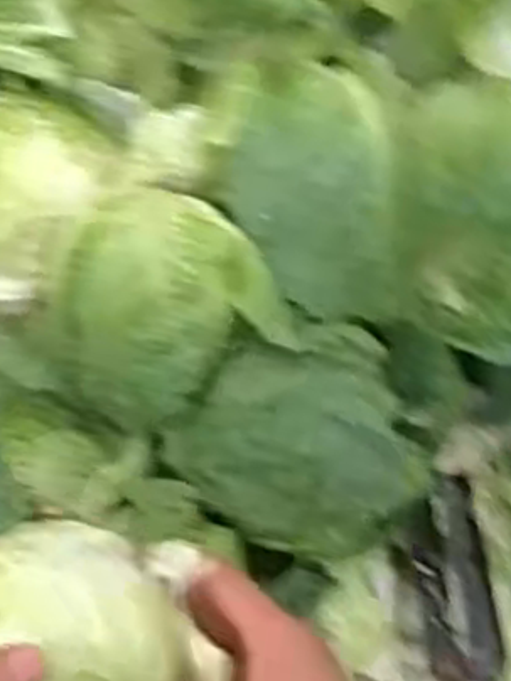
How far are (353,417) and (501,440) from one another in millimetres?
177

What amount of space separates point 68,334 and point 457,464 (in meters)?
0.291

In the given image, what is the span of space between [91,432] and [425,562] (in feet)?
0.795

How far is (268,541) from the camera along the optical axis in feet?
2.342

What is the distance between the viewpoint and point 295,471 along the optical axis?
70.1 cm

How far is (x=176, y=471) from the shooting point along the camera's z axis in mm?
717

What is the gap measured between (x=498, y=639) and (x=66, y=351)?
13.77 inches

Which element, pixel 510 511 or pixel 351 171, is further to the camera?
pixel 510 511

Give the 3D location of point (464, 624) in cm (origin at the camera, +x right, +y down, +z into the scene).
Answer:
(14.1, 19.3, 79.4)

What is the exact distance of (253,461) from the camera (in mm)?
700

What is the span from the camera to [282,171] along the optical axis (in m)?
0.705

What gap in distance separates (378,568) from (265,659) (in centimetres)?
30.2

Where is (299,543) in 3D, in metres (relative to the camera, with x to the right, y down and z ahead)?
(0.026, 0.125, 0.712)

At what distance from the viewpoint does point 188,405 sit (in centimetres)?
66.5

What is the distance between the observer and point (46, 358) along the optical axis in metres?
0.737

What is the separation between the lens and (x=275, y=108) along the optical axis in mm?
712

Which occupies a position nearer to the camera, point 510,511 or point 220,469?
point 220,469

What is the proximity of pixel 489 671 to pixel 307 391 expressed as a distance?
24.7 centimetres

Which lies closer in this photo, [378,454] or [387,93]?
[378,454]

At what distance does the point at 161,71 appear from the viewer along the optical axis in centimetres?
79.3

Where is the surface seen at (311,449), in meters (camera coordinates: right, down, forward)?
(0.033, 0.066, 0.697)
